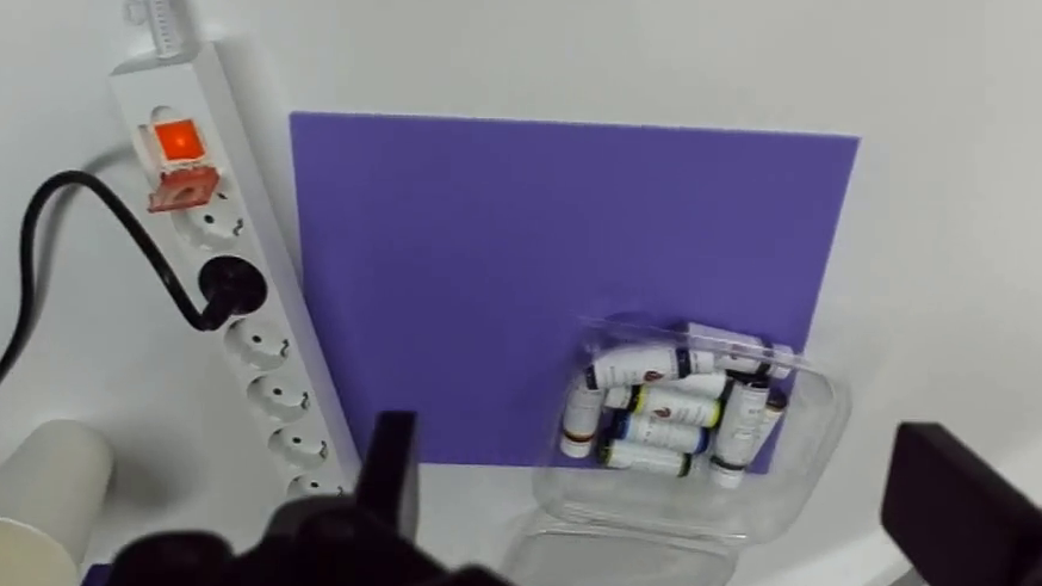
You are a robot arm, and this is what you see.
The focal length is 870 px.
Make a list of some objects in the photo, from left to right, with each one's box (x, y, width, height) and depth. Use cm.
white power strip: [110, 44, 248, 452], 46.7 cm
purple sheet: [291, 113, 567, 352], 55.7 cm
small paint tube: [559, 382, 47, 76], 58.6 cm
small paint tube: [584, 345, 133, 44], 55.4 cm
small paint tube: [598, 440, 96, 37], 61.2 cm
small paint tube: [604, 385, 118, 43], 58.0 cm
small paint tube: [609, 412, 100, 42], 59.8 cm
small paint tube: [653, 372, 75, 27], 57.4 cm
small paint tube: [684, 323, 86, 52], 56.2 cm
small paint tube: [712, 375, 58, 94], 59.5 cm

